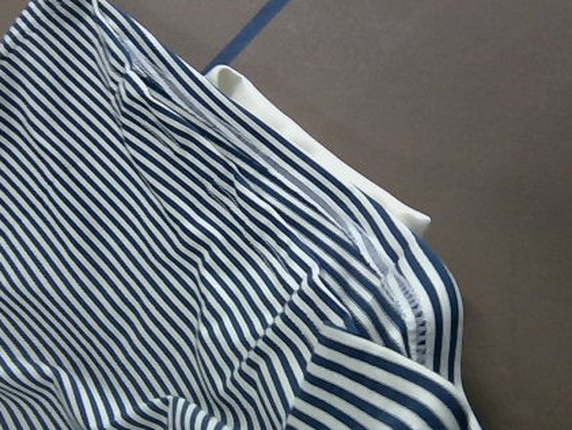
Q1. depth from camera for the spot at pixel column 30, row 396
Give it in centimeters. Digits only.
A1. 34.6

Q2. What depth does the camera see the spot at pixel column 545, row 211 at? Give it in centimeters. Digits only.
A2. 30.3

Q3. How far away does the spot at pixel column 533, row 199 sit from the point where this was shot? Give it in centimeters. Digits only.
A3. 30.6

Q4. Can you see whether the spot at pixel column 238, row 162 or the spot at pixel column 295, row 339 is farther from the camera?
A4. spot at pixel column 238, row 162

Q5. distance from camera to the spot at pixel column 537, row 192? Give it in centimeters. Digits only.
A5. 30.7

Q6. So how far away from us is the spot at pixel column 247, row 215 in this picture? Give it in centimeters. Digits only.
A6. 32.6

